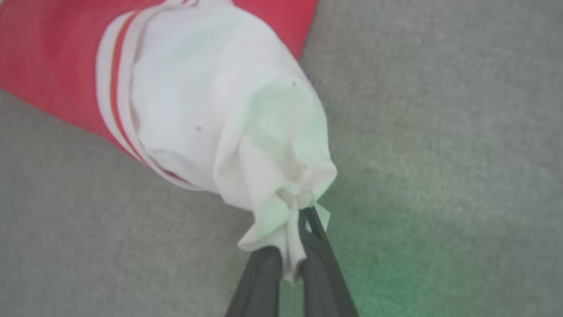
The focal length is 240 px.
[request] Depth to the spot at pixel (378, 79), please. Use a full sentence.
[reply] Seen from the camera, the spot at pixel (378, 79) lies at a depth of 0.112 m.
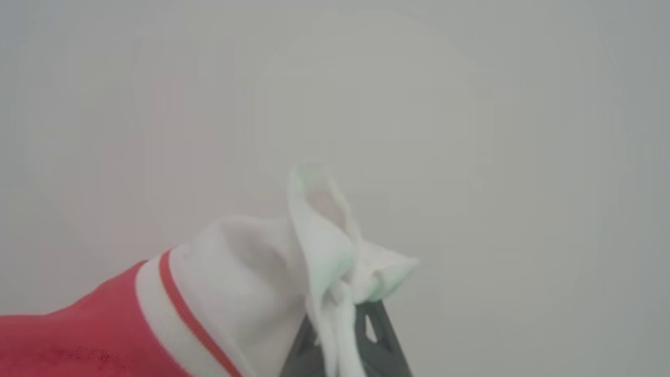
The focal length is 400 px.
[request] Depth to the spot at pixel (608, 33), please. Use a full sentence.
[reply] Seen from the camera, the spot at pixel (608, 33) lies at a depth of 0.262 m.
